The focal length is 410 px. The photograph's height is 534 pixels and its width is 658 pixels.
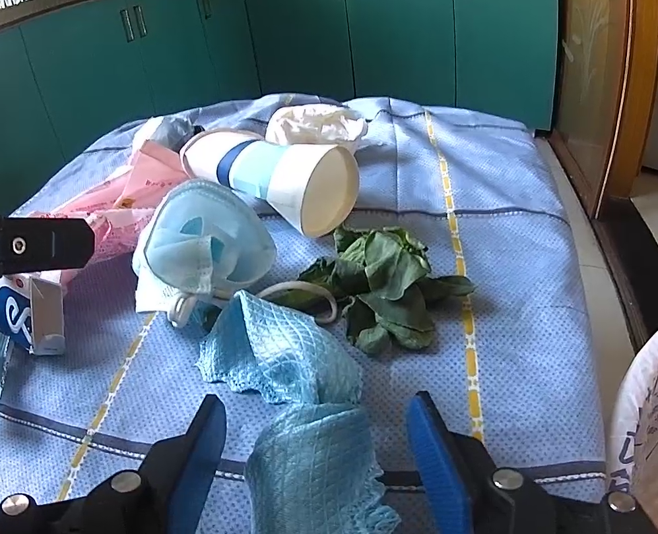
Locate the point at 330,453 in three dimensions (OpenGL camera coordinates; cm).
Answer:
(0.1, -5.1, -10.3)

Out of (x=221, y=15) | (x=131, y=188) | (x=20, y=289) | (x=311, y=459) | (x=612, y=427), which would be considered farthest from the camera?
(x=221, y=15)

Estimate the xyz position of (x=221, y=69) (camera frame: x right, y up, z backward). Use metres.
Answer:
(-0.397, 0.751, -1.366)

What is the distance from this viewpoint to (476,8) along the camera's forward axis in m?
1.263

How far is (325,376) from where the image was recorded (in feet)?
0.400

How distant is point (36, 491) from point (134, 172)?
0.669ft

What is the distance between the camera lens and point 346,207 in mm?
236

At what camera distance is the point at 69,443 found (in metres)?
0.140

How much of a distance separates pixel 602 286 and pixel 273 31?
1534 millimetres

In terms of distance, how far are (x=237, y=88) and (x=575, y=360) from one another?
63.49 inches

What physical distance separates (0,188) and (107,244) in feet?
2.205

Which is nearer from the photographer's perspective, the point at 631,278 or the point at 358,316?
the point at 358,316

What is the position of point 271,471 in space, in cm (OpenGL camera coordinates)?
(-1.5, -5.4, -9.8)

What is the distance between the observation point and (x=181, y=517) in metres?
0.070

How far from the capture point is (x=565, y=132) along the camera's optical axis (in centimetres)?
135.0

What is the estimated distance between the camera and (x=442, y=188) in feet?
0.873

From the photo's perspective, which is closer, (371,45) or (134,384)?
(134,384)

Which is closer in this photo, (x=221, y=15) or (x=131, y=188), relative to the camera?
(x=131, y=188)

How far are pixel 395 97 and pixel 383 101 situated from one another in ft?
4.410

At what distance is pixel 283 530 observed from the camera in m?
0.086

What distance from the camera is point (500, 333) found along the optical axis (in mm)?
169

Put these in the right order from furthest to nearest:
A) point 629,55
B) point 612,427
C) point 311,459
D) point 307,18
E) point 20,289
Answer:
point 307,18, point 629,55, point 20,289, point 612,427, point 311,459

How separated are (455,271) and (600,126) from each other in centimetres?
116.8
